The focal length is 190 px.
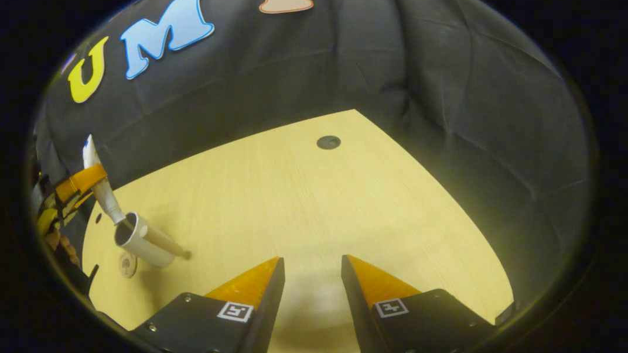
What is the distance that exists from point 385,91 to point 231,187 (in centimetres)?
60.3

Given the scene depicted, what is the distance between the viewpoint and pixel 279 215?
0.31m

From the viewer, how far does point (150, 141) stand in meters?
0.50

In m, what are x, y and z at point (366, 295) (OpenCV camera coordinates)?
(0.030, 0.073, 0.085)

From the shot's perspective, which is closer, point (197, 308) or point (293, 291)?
point (197, 308)

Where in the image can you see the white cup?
[139,240]

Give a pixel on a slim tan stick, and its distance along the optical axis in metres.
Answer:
(169, 245), 0.223 metres

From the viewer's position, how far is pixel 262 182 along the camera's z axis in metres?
0.38

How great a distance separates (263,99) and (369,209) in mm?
474

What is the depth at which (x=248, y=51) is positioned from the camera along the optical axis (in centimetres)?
42.0

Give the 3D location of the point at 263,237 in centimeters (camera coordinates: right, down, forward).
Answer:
(-7.9, 10.9, 28.3)

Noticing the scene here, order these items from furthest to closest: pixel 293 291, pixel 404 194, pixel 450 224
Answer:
pixel 404 194
pixel 450 224
pixel 293 291

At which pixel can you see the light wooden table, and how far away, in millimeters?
(309,197), 335 millimeters

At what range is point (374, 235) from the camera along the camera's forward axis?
0.27m

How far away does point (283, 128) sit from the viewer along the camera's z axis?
538 mm

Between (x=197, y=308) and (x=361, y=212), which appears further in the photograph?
(x=361, y=212)

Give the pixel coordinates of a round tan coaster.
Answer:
[126,264]

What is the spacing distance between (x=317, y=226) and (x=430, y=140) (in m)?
0.50

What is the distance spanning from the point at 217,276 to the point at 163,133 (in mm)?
578

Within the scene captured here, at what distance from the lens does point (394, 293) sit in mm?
83

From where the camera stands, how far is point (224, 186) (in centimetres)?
38.4
